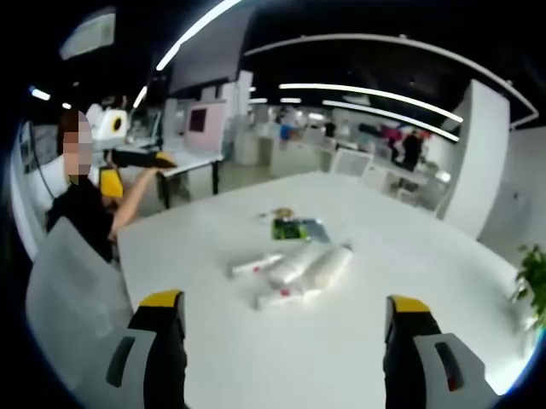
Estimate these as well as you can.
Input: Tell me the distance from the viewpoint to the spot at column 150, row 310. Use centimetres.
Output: 7 cm
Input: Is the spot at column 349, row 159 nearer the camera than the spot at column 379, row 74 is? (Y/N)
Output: Y
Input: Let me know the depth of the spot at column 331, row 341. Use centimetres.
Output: 24 cm
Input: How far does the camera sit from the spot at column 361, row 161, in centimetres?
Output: 176 cm
